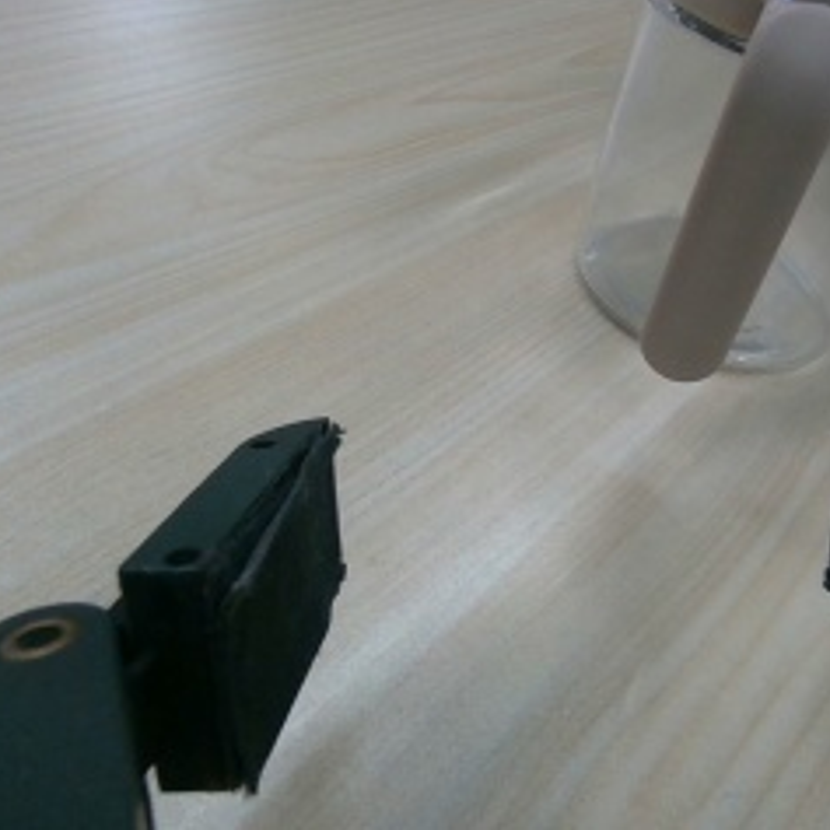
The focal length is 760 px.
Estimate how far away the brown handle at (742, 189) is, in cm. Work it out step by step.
Real size: about 1.6 cm
Edges: (701, 172), (791, 211)
Size in pixels = sqrt((791 - 701)^2 + (211 - 172)^2) = 98 px
Distance = focal length * real size / size in pixels = 760 * 1.6 / 98 = 12.4 cm
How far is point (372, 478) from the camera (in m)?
0.150
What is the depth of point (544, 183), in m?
0.246
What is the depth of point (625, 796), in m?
0.116
